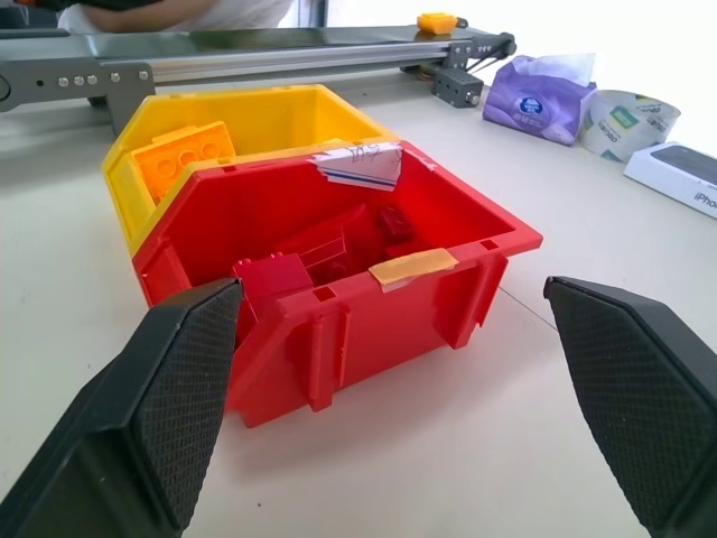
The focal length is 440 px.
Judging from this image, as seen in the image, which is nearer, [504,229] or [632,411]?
[632,411]

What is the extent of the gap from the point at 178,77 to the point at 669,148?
54.2 cm

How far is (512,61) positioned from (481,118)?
78 mm

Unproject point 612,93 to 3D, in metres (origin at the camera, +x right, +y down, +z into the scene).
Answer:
(0.319, -0.215, 0.539)

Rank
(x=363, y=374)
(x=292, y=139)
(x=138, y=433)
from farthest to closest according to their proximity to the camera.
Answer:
(x=292, y=139)
(x=363, y=374)
(x=138, y=433)

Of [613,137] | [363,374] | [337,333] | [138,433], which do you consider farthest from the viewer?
[613,137]

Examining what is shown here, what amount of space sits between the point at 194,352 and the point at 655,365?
7.3 centimetres

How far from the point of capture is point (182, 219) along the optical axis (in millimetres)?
221

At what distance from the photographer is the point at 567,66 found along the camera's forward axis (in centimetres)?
53.6

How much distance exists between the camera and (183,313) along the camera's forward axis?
0.241ft

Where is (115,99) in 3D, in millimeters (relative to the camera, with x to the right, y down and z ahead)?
(-213, -152, 393)

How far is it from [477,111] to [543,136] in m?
0.105

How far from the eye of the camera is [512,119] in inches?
21.90

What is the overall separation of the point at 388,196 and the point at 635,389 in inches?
9.10

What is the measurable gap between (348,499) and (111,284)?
17.8 cm

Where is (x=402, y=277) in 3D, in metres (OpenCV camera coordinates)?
(0.020, 0.004, 0.182)

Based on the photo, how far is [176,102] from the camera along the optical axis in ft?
0.975

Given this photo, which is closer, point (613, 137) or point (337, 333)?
point (337, 333)

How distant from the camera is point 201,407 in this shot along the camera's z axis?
0.247 feet

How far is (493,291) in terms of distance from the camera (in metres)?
0.228

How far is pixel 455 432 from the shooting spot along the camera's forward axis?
209 millimetres

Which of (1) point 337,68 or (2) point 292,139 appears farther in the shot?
(1) point 337,68

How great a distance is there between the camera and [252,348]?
16.1cm
